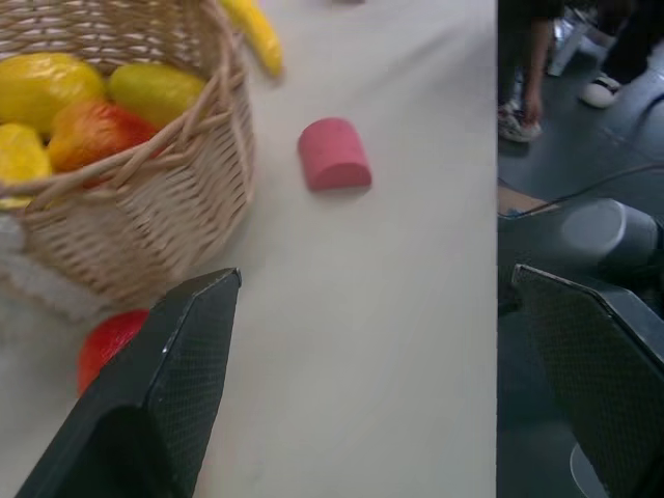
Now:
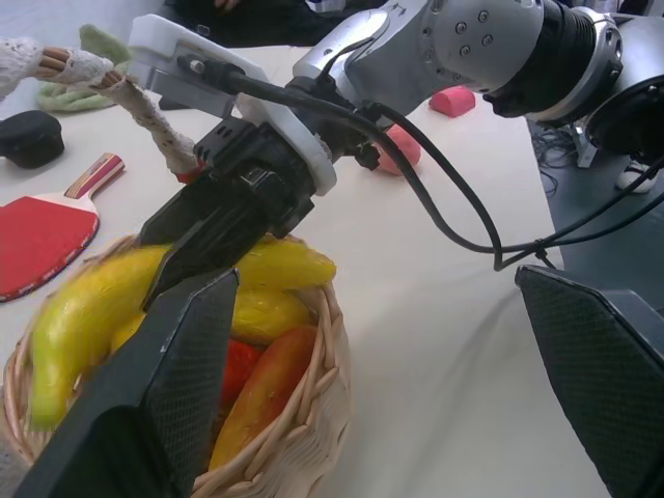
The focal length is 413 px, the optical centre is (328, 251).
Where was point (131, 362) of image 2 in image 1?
on the gripper
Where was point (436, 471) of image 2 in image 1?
[334, 266]
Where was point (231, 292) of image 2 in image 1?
on the gripper
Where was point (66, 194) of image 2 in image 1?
out of view
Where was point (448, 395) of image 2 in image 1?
[360, 206]
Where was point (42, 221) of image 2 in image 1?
out of view
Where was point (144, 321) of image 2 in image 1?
on the gripper
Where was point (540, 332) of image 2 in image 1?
on the gripper
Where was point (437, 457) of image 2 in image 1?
[338, 254]
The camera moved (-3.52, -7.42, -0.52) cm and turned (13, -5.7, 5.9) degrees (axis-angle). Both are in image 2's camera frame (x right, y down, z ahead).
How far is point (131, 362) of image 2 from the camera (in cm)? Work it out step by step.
Same point in image 1: it moves with the camera, so can't triangulate
Depth by eye ≈ 6.1 cm
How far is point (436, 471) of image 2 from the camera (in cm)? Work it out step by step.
Same point in image 1: (334, 266)
Lens distortion: small
Corrected for the turn = (334, 266) rotated by (-13, 5.7, -5.9) degrees = (383, 360)
Disparity in y = 360 - 471 = -111 px
Pixels from centre = 360 - 251 = 109 px
Depth = (focal length · move down - pixels from centre · move ahead) / disparity = (413 · (-7.42) - 109 · (-0.52)) / (-111) = (-3064.46 - (-56.68)) / (-111) = -3007.78 / (-111) = 27.1 cm
